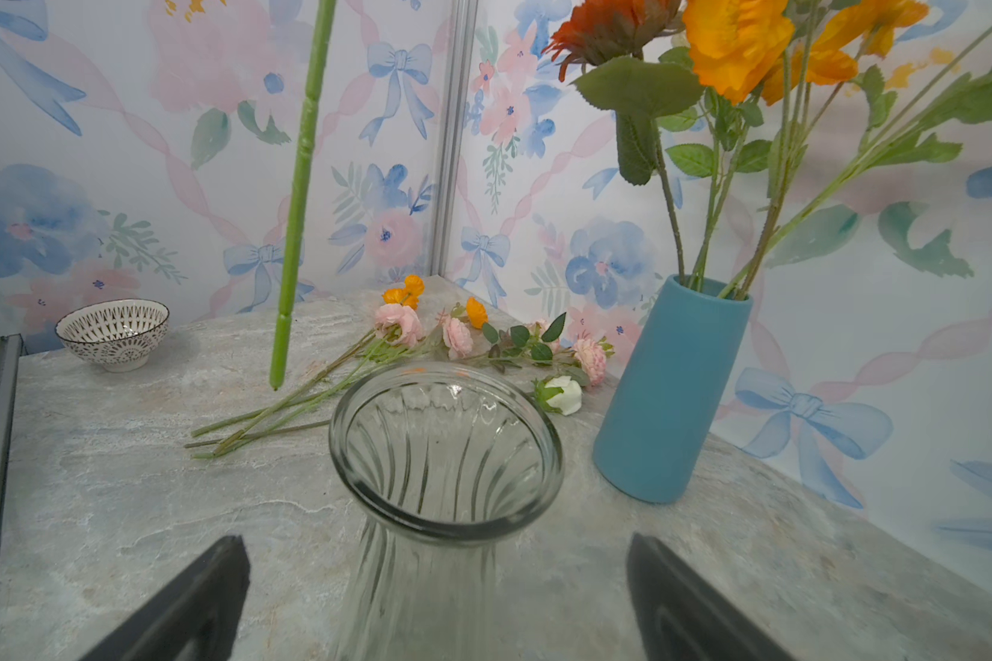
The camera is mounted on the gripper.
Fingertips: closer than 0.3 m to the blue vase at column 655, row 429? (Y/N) N
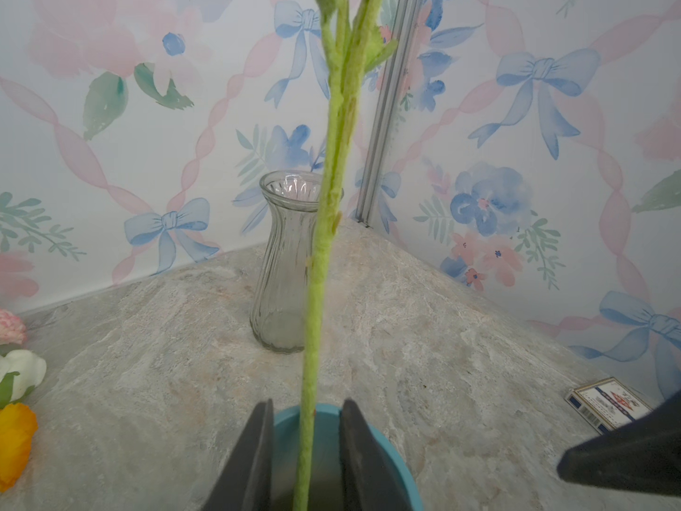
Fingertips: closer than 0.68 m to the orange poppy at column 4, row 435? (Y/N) Y
